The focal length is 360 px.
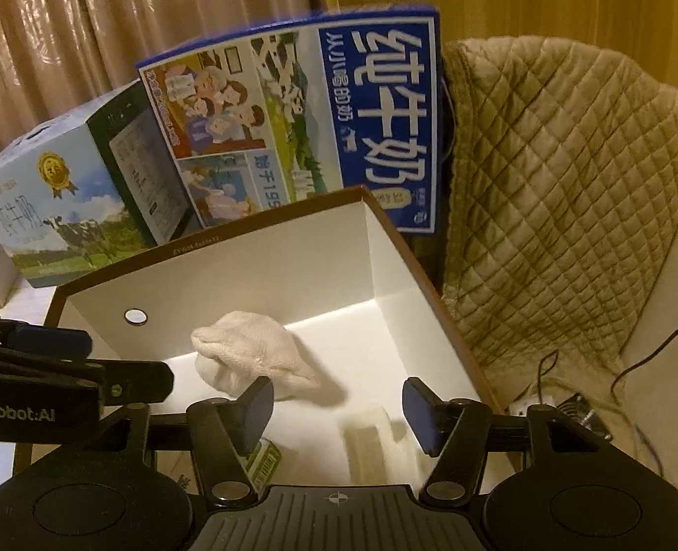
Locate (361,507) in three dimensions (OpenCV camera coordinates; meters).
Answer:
(0.004, 0.038, 0.052)

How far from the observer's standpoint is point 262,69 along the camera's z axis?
0.876ft

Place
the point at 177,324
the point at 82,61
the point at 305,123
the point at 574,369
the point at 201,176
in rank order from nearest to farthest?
the point at 177,324 < the point at 305,123 < the point at 201,176 < the point at 574,369 < the point at 82,61

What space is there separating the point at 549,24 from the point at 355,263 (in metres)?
0.346

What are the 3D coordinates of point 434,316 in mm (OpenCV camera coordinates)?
(46, 19, 171)

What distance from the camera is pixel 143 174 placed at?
34.8 cm

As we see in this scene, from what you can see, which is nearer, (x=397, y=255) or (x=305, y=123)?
(x=397, y=255)

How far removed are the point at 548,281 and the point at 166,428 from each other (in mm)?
500

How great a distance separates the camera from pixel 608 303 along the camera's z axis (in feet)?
1.521

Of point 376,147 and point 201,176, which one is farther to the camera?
point 201,176

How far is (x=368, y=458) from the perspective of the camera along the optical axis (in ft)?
0.731

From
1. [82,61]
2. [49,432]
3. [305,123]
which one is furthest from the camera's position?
[82,61]

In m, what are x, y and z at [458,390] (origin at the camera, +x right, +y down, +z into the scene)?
(0.056, 0.053, 0.159)

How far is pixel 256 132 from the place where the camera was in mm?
314

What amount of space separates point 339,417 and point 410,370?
2.40 inches

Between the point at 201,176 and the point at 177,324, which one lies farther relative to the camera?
the point at 201,176

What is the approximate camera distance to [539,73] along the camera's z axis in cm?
29.2

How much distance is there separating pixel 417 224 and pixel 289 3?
931 millimetres

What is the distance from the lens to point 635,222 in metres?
0.373

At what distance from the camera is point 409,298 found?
0.208m

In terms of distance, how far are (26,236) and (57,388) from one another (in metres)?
0.421

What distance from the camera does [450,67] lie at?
281mm

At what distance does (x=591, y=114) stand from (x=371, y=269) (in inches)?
12.06
